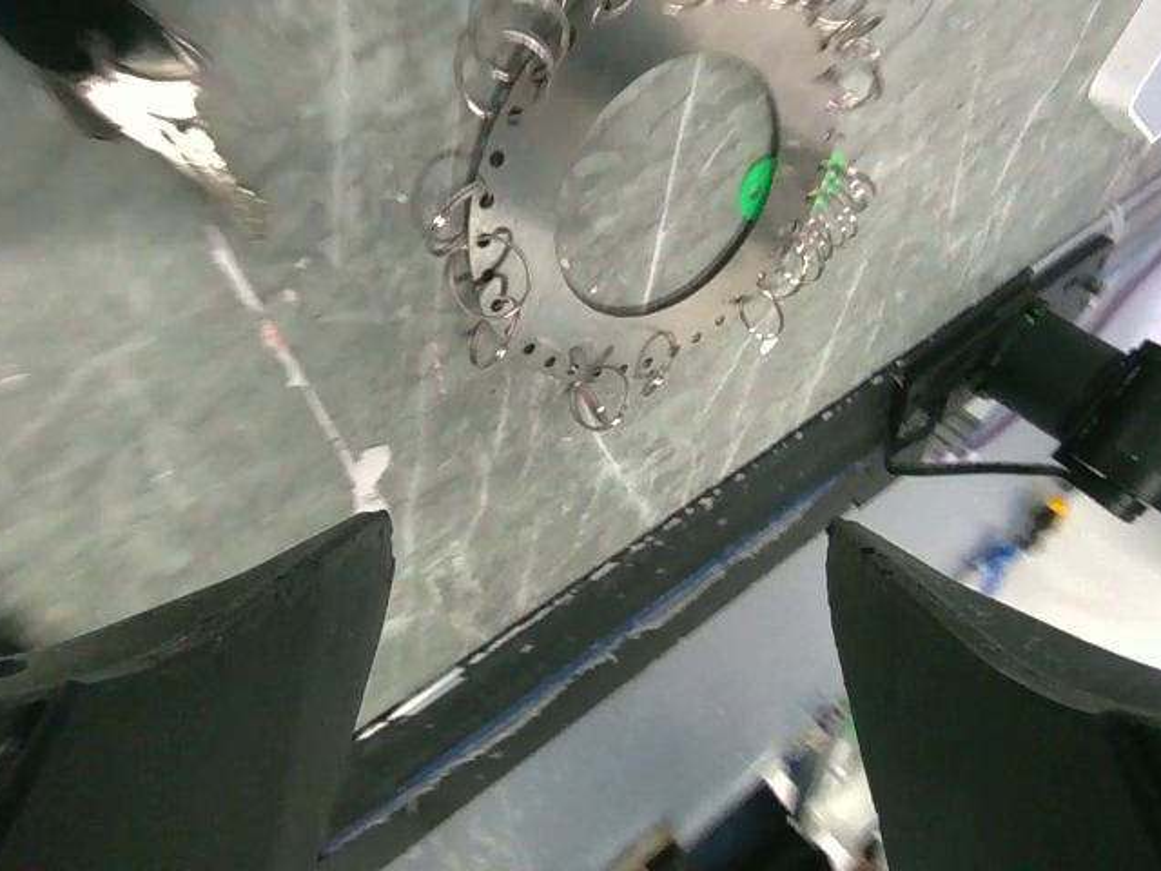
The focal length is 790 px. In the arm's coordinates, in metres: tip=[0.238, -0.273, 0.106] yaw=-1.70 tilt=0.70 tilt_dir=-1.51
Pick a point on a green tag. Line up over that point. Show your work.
Green tag: at (755, 189)
Going straight down, the gripper lands at: (372, 297)
Error right in the image ≈ 0.140 m
Error up in the image ≈ -0.011 m (as if seen from straight overhead; perspective puts the point's pixel above the landing spot)
Image right, in the arm's axes = (cos(yaw), sin(yaw)) = (cos(-1.70), sin(-1.70)) = (-0.129, -0.992)
Image up, in the arm's axes = (-sin(yaw), cos(yaw)) = (0.992, -0.129)
Move = error right × image right + error up × image up = 0.140 × (-0.129, -0.992) + (-0.011) × (0.992, -0.129) = (-0.029, -0.137) m
Target = tip + move = (0.238, -0.273) + (-0.029, -0.137) = (0.209, -0.410) m
Distance to move = √((-0.029)² + (-0.137)²) = 0.140 m
Lined up to begin with (within 0.02 m)? 0.140 ≥ 0.02, so no
